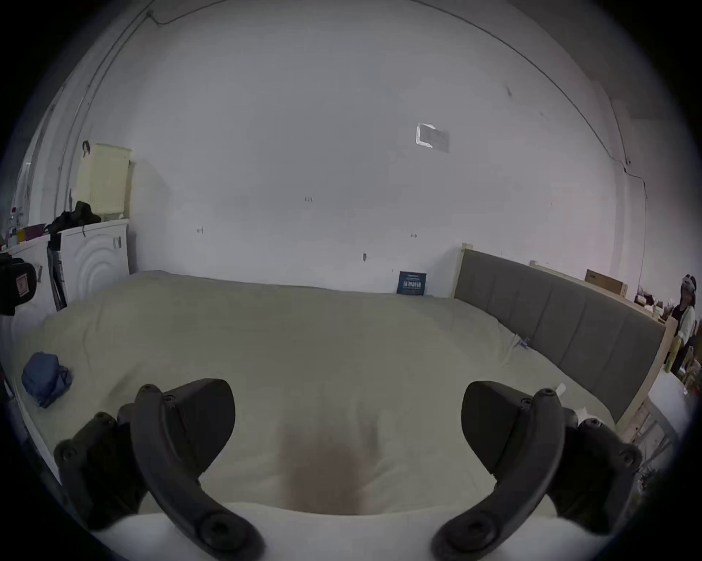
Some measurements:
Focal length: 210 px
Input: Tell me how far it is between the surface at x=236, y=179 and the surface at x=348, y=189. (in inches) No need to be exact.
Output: 25 in
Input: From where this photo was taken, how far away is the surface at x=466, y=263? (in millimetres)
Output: 1103 mm
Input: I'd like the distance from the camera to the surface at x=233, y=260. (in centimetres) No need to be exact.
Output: 107 cm
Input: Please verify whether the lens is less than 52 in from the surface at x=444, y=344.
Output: yes
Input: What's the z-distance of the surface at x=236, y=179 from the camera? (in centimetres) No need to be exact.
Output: 95 cm
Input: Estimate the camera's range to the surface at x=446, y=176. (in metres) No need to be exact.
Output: 1.08 m
